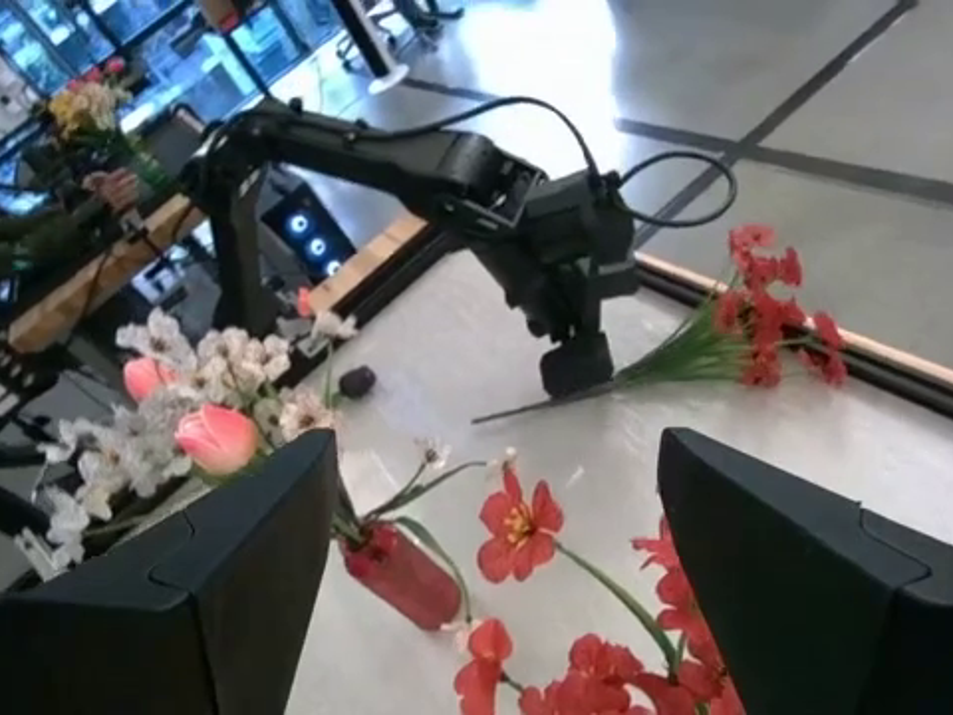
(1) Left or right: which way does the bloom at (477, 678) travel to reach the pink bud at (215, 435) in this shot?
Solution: left
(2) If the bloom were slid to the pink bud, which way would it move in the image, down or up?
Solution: up
